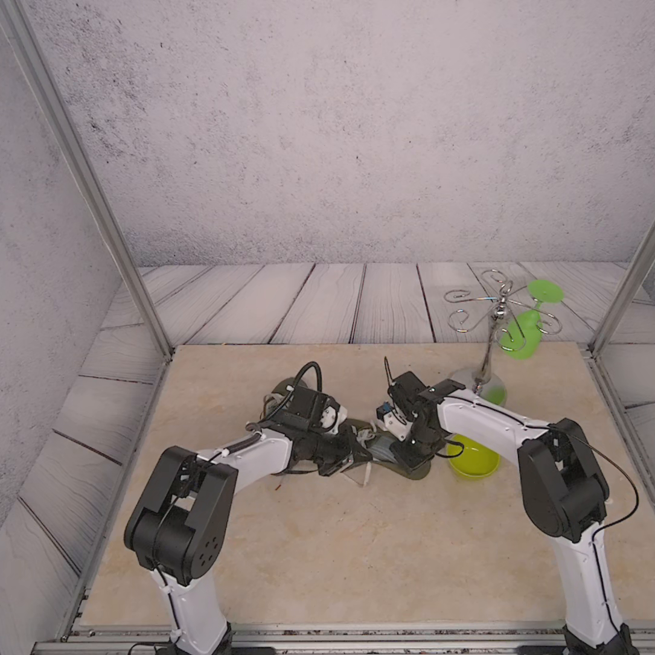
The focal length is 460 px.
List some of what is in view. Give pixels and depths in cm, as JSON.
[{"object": "green plastic wine glass", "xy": [517, 342], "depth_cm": 103.4}]
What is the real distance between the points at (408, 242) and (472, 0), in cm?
43.5
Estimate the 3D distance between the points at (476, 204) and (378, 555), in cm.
74.9
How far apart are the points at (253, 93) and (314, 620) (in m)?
0.942
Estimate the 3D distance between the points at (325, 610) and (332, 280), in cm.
71.8
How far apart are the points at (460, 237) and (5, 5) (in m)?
0.875
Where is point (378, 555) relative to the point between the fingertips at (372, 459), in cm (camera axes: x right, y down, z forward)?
1.0, 17.8, -4.4
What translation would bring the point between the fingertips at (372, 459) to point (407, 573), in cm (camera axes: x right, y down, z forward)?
6.4, 20.3, -6.7
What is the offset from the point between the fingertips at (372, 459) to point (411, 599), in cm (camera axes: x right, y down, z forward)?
6.8, 23.8, -9.6
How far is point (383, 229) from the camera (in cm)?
102.0
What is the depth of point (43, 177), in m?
0.799
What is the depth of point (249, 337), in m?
1.262
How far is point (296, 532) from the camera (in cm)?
90.9
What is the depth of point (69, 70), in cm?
78.1
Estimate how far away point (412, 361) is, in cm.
121.1
